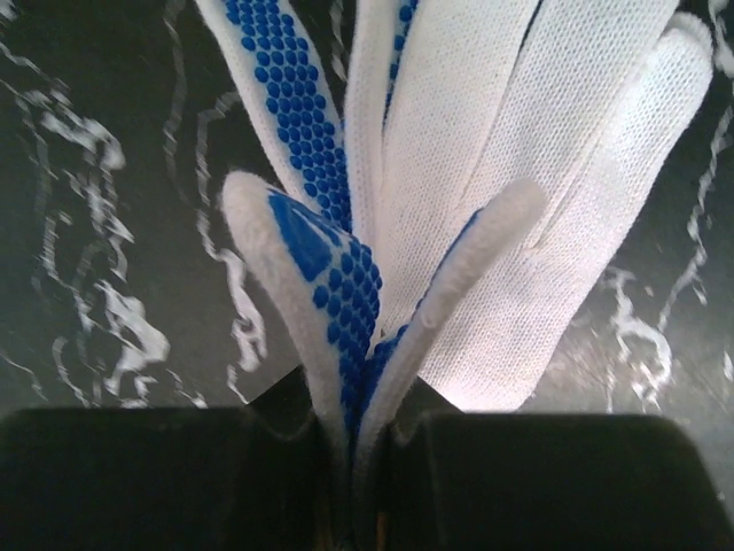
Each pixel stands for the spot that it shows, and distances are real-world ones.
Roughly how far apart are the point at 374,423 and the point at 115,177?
0.143 metres

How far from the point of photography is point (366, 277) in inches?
3.56

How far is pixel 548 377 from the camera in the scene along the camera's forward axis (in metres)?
0.160

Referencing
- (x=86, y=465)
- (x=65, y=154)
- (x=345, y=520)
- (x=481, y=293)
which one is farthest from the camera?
(x=65, y=154)

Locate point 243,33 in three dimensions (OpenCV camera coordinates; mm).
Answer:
(-30, -65, 118)

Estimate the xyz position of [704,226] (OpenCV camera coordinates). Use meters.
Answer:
(0.102, -0.016, 0.130)

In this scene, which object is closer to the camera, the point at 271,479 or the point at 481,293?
the point at 271,479

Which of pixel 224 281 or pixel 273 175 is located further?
pixel 224 281

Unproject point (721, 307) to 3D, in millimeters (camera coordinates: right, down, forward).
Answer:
(113, 9, 138)

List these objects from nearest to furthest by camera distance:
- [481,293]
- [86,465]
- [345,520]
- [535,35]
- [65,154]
1. [86,465]
2. [345,520]
3. [535,35]
4. [481,293]
5. [65,154]

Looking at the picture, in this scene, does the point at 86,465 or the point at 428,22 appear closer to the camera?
the point at 86,465

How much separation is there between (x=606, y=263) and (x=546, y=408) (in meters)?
0.062

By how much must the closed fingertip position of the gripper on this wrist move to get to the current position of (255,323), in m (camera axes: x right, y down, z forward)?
(-0.040, -0.001, 0.029)

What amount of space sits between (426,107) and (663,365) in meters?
0.116

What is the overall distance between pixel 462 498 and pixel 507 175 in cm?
11.4

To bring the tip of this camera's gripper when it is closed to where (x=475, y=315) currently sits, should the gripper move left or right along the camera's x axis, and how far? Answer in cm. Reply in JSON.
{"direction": "right", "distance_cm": 3.8}

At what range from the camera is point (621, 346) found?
0.150 meters

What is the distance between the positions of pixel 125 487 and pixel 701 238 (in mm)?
157

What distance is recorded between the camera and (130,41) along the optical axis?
0.474 feet

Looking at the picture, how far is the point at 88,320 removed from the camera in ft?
0.644

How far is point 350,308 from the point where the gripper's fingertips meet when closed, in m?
0.065

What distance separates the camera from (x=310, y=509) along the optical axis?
0.063m

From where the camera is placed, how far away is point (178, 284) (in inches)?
7.02

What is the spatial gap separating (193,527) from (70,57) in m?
0.175

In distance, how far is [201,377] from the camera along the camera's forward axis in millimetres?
195

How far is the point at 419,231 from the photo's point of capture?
139 mm

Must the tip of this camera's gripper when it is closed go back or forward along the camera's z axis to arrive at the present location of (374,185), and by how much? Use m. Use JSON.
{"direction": "back", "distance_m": 0.023}
